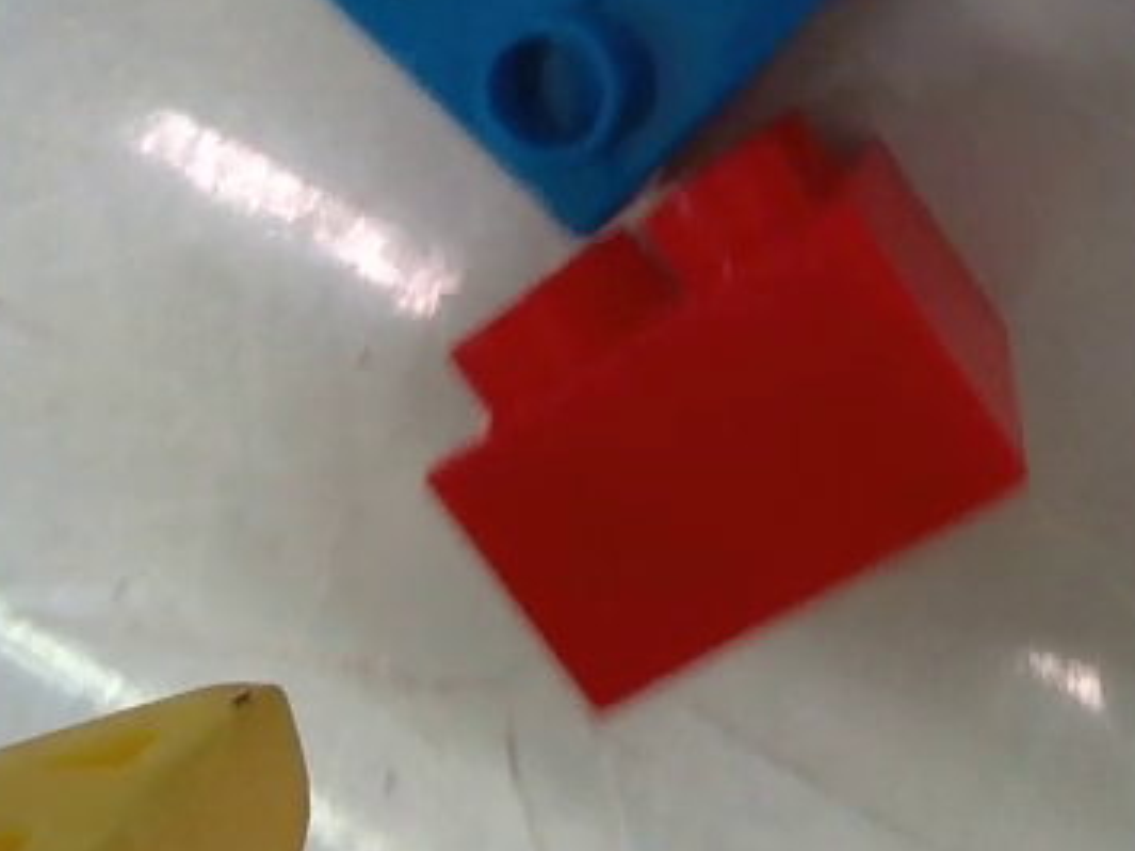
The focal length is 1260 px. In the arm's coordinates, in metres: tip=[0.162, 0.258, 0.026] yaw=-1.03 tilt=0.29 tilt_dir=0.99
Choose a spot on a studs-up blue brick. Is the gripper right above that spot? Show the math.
Studs-up blue brick: at (577, 46)
Going straight down, the gripper lands at: (803, 635)
Offset right in the image ~ -0.011 m
Offset up in the image ~ 0.051 m
Image right, in the arm's axes = (cos(yaw), sin(yaw)) = (cos(-1.03), sin(-1.03)) = (0.515, -0.857)
Image up, in the arm's axes = (-sin(yaw), cos(yaw)) = (0.857, 0.515)
Move = offset right * image right + offset up * image up = -0.011 * (0.515, -0.857) + 0.051 * (0.857, 0.515) = (0.038, 0.036) m
New position = tip + move = (0.162, 0.258) + (0.038, 0.036) = (0.200, 0.294) m
Length of the move = sqrt(0.038**2 + 0.036**2) = 0.052 m
Lined up (within 0.02 m)? 0.052 >= 0.02, so no
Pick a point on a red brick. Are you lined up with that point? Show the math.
Red brick: at (727, 465)
Going straight down, the gripper lands at: (803, 635)
Offset right in the image ~ -0.001 m
Offset up in the image ~ 0.027 m
Image right, in the arm's axes = (cos(yaw), sin(yaw)) = (cos(-1.03), sin(-1.03)) = (0.515, -0.857)
Image up, in the arm's axes = (-sin(yaw), cos(yaw)) = (0.857, 0.515)
Move = offset right * image right + offset up * image up = -0.001 * (0.515, -0.857) + 0.027 * (0.857, 0.515) = (0.023, 0.015) m
New position = tip + move = (0.162, 0.258) + (0.023, 0.015) = (0.185, 0.273) m
Length of the move = sqrt(0.023**2 + 0.015**2) = 0.027 m
Lined up (within 0.02 m)? 0.027 >= 0.02, so no
